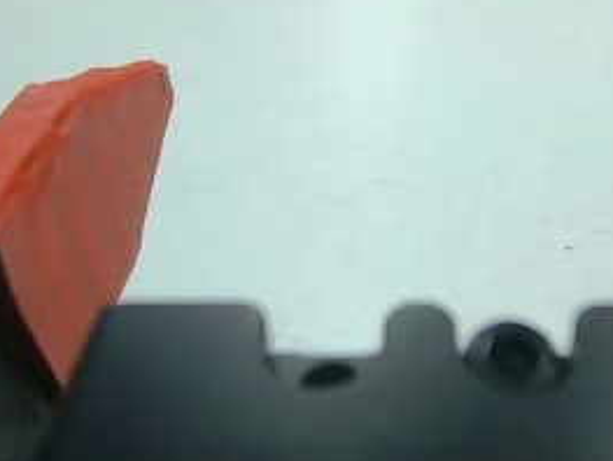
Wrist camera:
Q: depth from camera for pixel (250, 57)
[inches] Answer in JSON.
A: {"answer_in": 18.0}
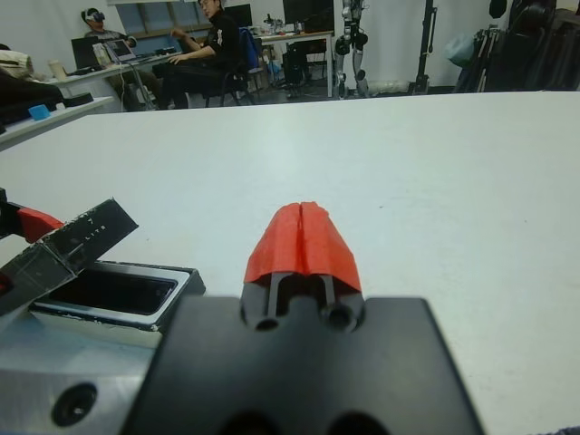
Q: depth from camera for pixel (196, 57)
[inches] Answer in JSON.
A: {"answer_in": 91.6}
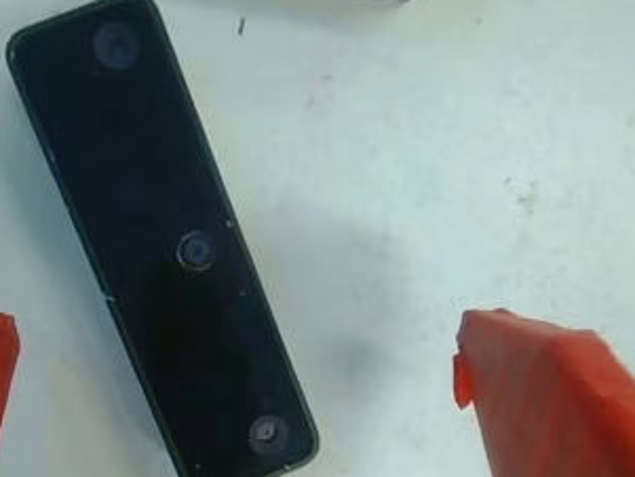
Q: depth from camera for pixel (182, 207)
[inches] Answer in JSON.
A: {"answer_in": 4.5}
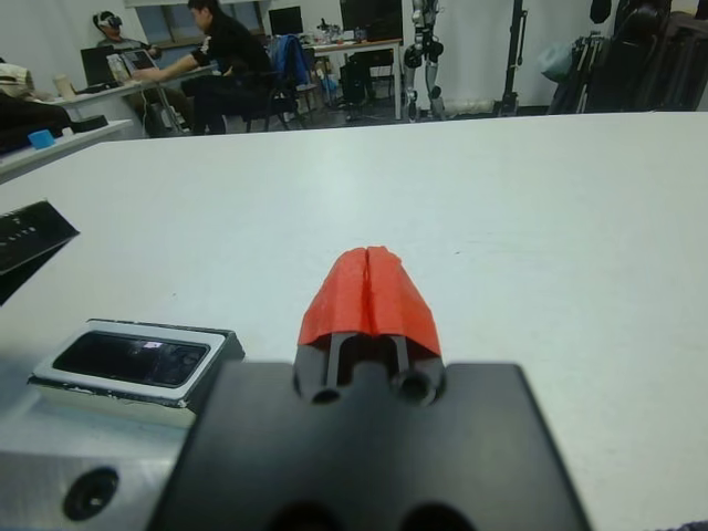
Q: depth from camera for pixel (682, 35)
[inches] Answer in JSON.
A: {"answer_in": 56.1}
